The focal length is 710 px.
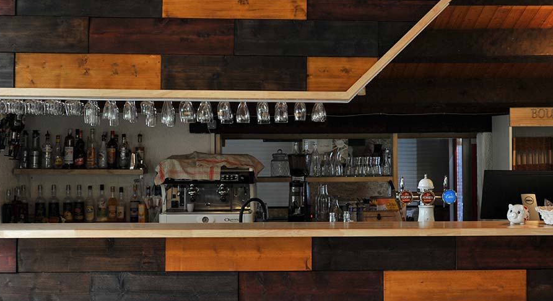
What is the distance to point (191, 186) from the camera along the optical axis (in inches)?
279

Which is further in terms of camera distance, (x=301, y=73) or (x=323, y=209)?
(x=323, y=209)

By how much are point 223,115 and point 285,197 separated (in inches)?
192

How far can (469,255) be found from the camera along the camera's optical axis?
13.3 feet

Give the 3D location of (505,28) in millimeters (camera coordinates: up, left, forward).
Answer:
(1018, -1889, 5723)

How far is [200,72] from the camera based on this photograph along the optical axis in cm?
414

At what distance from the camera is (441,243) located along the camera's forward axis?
4043 mm

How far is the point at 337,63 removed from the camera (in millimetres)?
4117

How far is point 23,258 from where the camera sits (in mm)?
4183

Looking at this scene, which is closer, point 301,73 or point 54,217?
point 301,73

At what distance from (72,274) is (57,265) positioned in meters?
0.09

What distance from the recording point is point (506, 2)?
4398 millimetres

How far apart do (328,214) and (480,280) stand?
3.49 m

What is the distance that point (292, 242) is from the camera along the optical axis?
13.5 ft

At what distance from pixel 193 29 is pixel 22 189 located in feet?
12.6

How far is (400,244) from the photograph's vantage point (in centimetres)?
406

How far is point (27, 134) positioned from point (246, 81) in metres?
3.91

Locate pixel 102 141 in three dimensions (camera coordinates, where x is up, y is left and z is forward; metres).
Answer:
(0.09, 1.77, 7.47)

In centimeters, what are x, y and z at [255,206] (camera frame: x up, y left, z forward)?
(-58, 21, 742)

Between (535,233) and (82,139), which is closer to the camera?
(535,233)

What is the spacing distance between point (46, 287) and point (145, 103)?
1.20 meters
